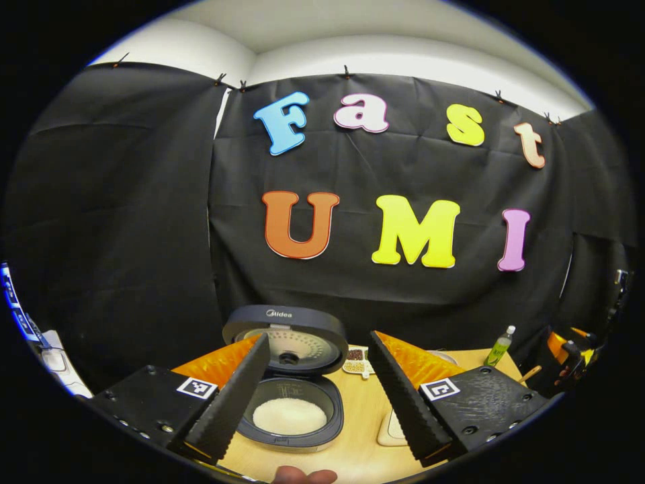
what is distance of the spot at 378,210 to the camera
76.7 centimeters, roughly.
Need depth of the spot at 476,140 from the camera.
It's roughly 61.0 centimeters from the lens.
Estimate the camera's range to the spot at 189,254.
Approximately 78.6 centimeters.
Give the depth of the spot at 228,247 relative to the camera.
Looks like 89.4 centimeters.
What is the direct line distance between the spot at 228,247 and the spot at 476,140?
The distance is about 119.3 centimeters.
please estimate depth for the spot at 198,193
Estimated at 80.2 centimeters.
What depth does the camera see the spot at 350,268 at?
Maybe 80.7 centimeters.
